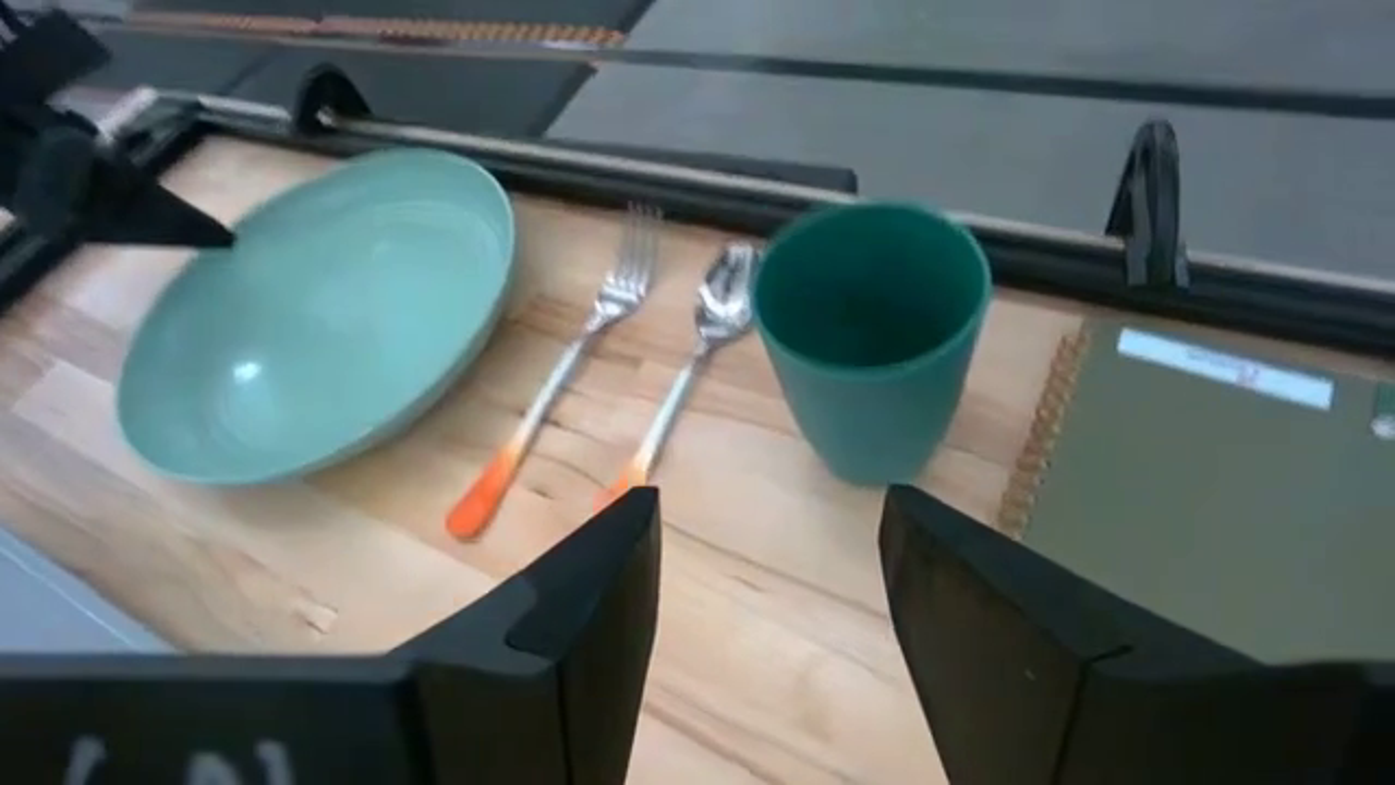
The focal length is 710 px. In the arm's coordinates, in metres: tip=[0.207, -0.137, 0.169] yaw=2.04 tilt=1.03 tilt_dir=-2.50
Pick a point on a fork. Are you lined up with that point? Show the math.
Fork: at (622, 293)
Spot straight below the gripper: (876, 747)
Error right in the image ~ -0.109 m
Error up in the image ~ 0.237 m
Image right, in the arm's axes = (cos(yaw), sin(yaw)) = (cos(2.04), sin(2.04)) = (-0.452, 0.892)
Image up, in the arm's axes = (-sin(yaw), cos(yaw)) = (-0.892, -0.452)
Move = error right * image right + error up * image up = -0.109 * (-0.452, 0.892) + 0.237 * (-0.892, -0.452) = (-0.162, -0.204) m
Goal = tip + move = (0.207, -0.137) + (-0.162, -0.204) = (0.045, -0.341) m
Length of the move = sqrt((-0.162)**2 + (-0.204)**2) = 0.260 m
Lined up (within 0.02 m)? 0.260 >= 0.02, so no
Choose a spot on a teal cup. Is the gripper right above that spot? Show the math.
Teal cup: at (875, 282)
Spot straight below the gripper: (876, 747)
Error right in the image ~ 0.027 m
Error up in the image ~ 0.148 m
Image right, in the arm's axes = (cos(yaw), sin(yaw)) = (cos(2.04), sin(2.04)) = (-0.452, 0.892)
Image up, in the arm's axes = (-sin(yaw), cos(yaw)) = (-0.892, -0.452)
Move = error right * image right + error up * image up = 0.027 * (-0.452, 0.892) + 0.148 * (-0.892, -0.452) = (-0.144, -0.043) m
Goal = tip + move = (0.207, -0.137) + (-0.144, -0.043) = (0.063, -0.180) m
Length of the move = sqrt((-0.144)**2 + (-0.043)**2) = 0.150 m
Lined up (within 0.02 m)? 0.150 >= 0.02, so no
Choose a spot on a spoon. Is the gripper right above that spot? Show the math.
Spoon: at (724, 293)
Spot straight below the gripper: (876, 747)
Error right in the image ~ -0.046 m
Error up in the image ~ 0.212 m
Image right, in the arm's axes = (cos(yaw), sin(yaw)) = (cos(2.04), sin(2.04)) = (-0.452, 0.892)
Image up, in the arm's axes = (-sin(yaw), cos(yaw)) = (-0.892, -0.452)
Move = error right * image right + error up * image up = -0.046 * (-0.452, 0.892) + 0.212 * (-0.892, -0.452) = (-0.168, -0.137) m
Goal = tip + move = (0.207, -0.137) + (-0.168, -0.137) = (0.039, -0.274) m
Length of the move = sqrt((-0.168)**2 + (-0.137)**2) = 0.217 m
Lined up (within 0.02 m)? 0.217 >= 0.02, so no
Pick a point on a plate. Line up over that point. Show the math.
Plate: at (317, 328)
Spot straight below the gripper: (876, 747)
Error right in the image ~ -0.315 m
Error up in the image ~ 0.253 m
Image right, in the arm's axes = (cos(yaw), sin(yaw)) = (cos(2.04), sin(2.04)) = (-0.452, 0.892)
Image up, in the arm's axes = (-sin(yaw), cos(yaw)) = (-0.892, -0.452)
Move = error right * image right + error up * image up = -0.315 * (-0.452, 0.892) + 0.253 * (-0.892, -0.452) = (-0.083, -0.395) m
Goal = tip + move = (0.207, -0.137) + (-0.083, -0.395) = (0.124, -0.532) m
Length of the move = sqrt((-0.083)**2 + (-0.395)**2) = 0.404 m
Already lined up (within 0.02 m)? 0.404 >= 0.02, so no
